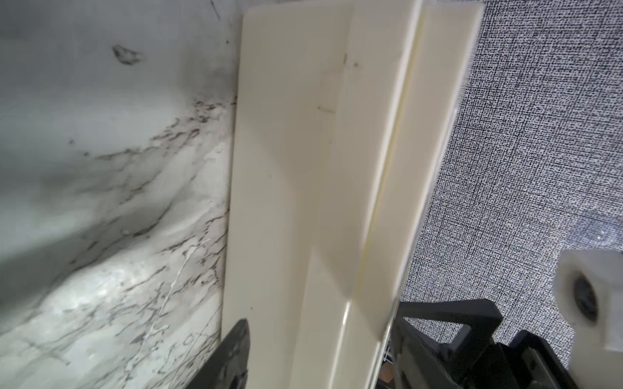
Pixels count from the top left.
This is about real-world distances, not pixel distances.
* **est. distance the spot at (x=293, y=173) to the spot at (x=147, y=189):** 2.1 inches
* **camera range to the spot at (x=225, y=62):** 3.9 inches
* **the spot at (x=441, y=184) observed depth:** 20.7 inches
